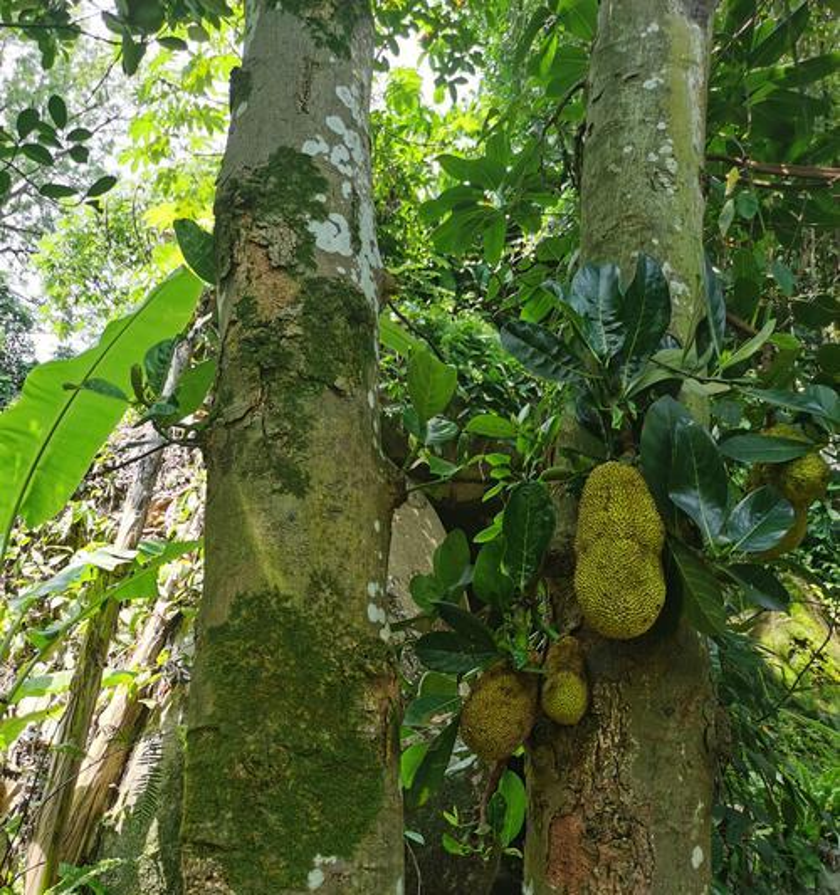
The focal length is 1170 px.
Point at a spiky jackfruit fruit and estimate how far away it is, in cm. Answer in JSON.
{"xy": [619, 553], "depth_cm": 168.5}
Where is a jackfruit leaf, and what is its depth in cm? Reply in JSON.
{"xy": [661, 449], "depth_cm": 174.0}
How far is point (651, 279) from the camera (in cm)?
182.7
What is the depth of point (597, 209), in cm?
205.6
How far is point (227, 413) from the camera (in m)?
1.627
